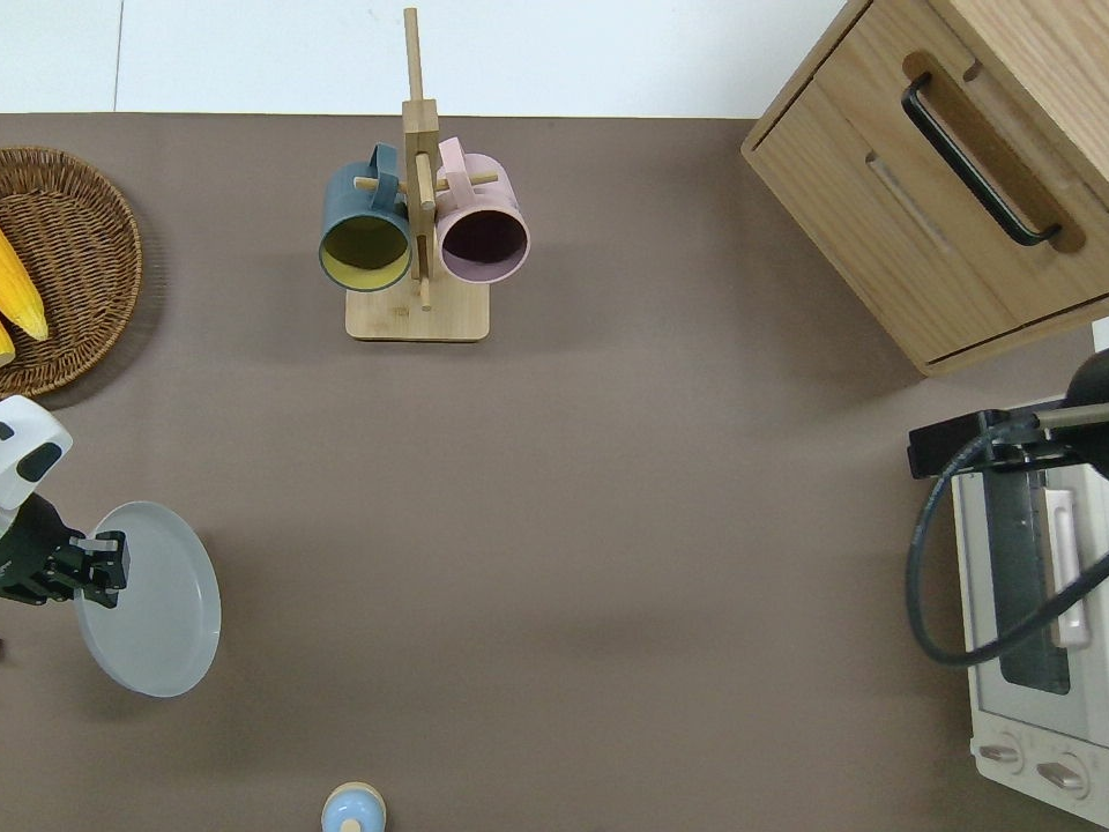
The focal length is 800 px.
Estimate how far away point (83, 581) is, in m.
0.66
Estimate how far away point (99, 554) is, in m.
0.65
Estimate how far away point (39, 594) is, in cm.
67.8
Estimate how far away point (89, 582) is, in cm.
67.3
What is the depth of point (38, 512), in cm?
59.9
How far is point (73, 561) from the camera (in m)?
0.64
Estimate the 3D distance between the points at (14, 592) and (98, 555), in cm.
8.7
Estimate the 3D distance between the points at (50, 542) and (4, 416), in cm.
10.0
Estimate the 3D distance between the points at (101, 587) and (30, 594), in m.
0.06
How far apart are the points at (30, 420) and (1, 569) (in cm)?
11.1
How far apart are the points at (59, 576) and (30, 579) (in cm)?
2.3
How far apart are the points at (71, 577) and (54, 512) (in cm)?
6.0
